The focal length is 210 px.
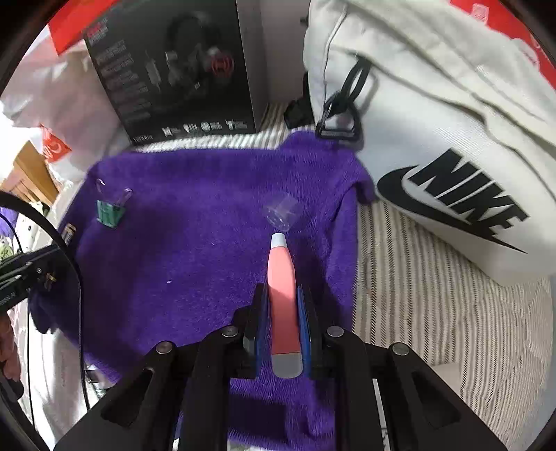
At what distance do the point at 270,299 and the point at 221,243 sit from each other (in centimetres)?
7.4

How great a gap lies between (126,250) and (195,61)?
0.679 feet

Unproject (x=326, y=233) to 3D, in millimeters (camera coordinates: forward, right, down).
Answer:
(158, 33, -2)

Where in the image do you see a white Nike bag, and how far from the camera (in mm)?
[434, 139], 97 mm

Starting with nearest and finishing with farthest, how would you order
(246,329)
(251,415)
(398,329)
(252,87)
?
(246,329) < (251,415) < (398,329) < (252,87)

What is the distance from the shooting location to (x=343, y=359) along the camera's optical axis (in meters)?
0.061

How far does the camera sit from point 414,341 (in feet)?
0.406

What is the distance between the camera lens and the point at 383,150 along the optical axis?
128mm

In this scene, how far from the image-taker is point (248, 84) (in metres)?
0.183

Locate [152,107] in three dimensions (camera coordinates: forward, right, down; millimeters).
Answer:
(203, -170, -167)

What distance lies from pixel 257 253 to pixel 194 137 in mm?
200

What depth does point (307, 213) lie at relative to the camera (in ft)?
0.545

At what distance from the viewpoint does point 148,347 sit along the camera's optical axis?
0.418ft

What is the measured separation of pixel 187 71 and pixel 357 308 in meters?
0.280

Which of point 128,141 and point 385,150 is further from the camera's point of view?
point 128,141

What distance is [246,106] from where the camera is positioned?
208 mm

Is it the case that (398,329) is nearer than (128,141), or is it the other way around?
(398,329)

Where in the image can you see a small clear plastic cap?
(281, 212)

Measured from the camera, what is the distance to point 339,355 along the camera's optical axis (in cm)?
6.6
